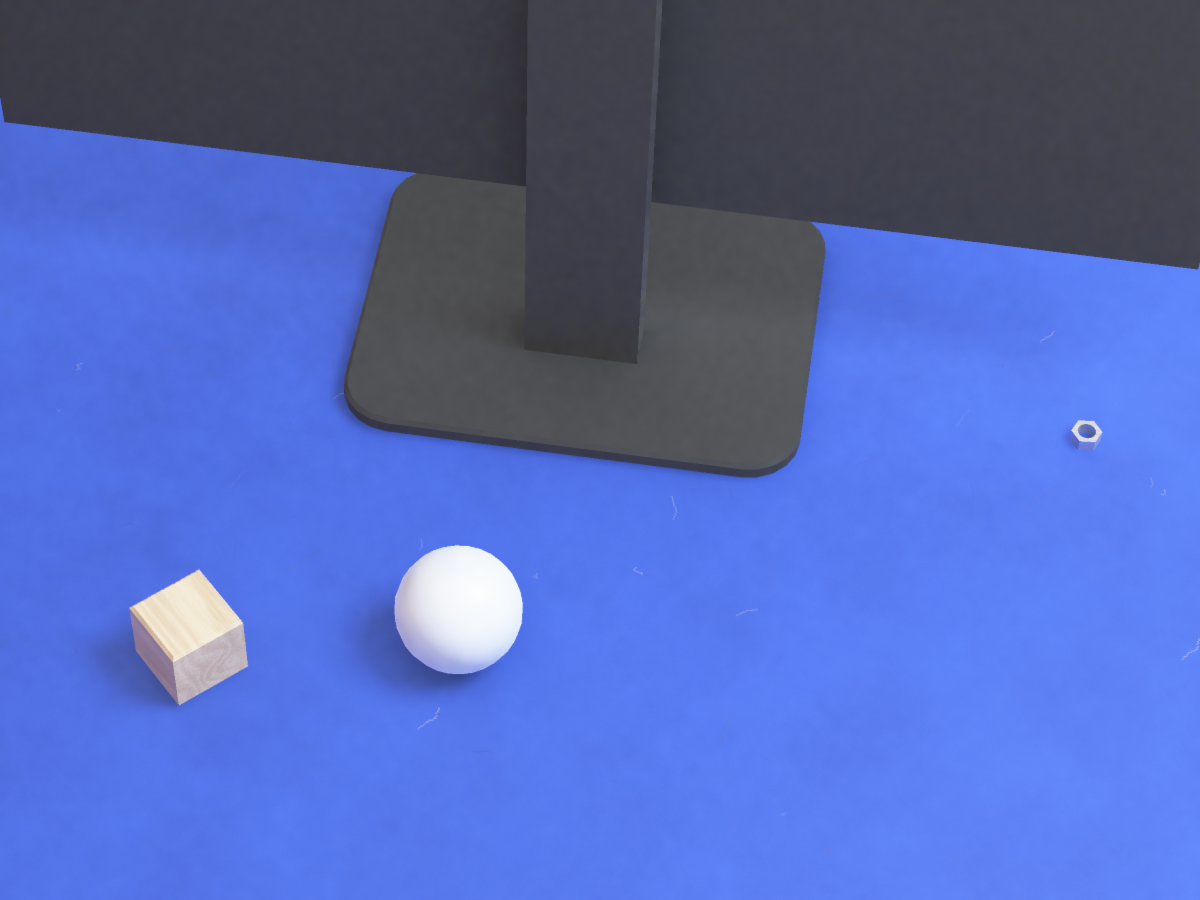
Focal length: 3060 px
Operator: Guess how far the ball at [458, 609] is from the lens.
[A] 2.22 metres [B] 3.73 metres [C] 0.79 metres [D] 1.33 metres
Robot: D
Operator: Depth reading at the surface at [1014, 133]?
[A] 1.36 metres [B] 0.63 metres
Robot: A
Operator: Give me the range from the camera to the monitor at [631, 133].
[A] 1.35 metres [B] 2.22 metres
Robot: A
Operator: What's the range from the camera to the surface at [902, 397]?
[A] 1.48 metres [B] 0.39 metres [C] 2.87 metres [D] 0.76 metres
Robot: A
